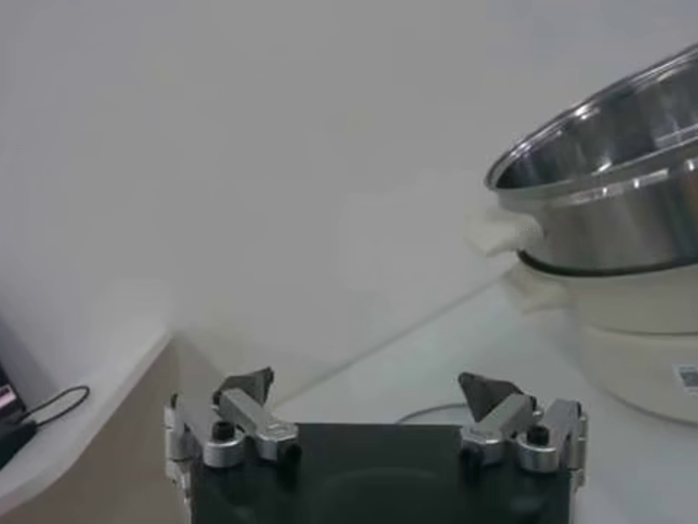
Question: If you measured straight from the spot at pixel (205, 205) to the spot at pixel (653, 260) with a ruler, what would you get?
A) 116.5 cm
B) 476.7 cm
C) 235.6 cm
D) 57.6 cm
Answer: D

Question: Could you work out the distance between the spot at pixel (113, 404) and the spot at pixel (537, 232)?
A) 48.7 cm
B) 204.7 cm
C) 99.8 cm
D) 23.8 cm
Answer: A

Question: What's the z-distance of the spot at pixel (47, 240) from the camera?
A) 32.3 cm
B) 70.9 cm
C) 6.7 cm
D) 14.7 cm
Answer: B

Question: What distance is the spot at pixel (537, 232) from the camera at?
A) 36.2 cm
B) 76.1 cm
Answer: A

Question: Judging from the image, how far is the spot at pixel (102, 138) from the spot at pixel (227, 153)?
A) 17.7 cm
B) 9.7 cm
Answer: A

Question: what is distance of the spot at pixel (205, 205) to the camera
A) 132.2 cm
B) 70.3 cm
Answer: B

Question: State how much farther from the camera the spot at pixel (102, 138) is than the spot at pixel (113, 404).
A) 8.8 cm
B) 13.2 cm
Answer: B

